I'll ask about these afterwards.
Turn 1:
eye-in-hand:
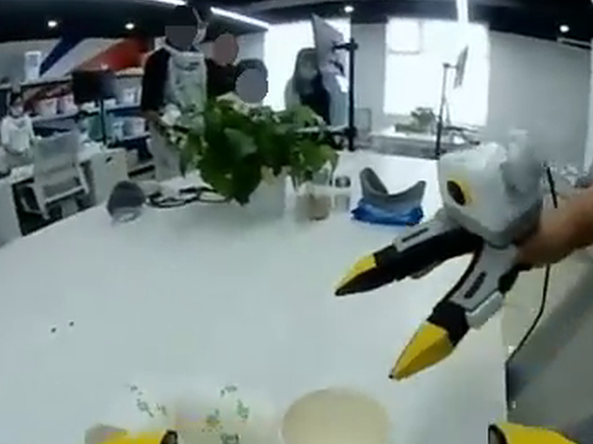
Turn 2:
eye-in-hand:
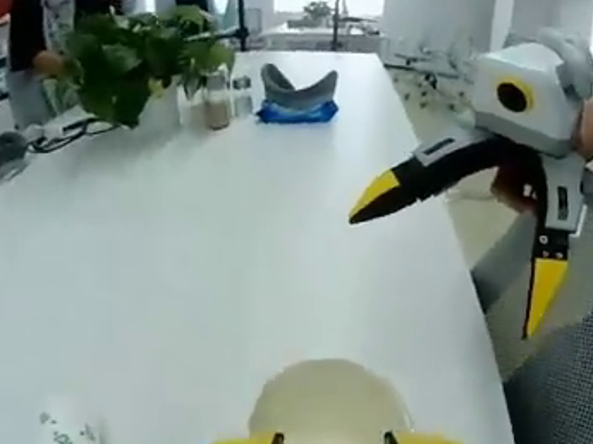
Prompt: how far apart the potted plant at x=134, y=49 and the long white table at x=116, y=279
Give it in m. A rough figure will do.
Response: 0.5 meters.

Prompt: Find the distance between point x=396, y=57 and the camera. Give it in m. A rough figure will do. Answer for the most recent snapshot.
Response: 4.5 meters.

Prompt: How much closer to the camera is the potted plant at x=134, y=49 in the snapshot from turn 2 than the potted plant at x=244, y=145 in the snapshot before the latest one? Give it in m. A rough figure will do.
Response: 0.2 meters.

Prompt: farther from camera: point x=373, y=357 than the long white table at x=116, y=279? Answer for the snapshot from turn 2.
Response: No.

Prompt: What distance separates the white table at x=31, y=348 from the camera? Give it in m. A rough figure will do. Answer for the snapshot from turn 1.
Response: 0.4 meters.

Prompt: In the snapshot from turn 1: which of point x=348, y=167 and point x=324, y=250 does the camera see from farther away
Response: Point x=348, y=167.

